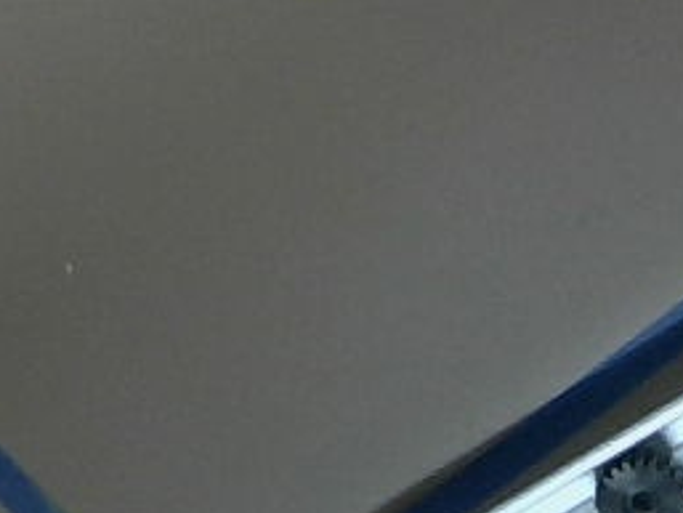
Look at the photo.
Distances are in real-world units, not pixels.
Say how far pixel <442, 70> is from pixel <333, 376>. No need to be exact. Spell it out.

Seventy-six millimetres.

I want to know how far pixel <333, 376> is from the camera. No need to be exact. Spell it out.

Two hundred ninety-four millimetres.

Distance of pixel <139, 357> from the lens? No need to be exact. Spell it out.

Three hundred millimetres.

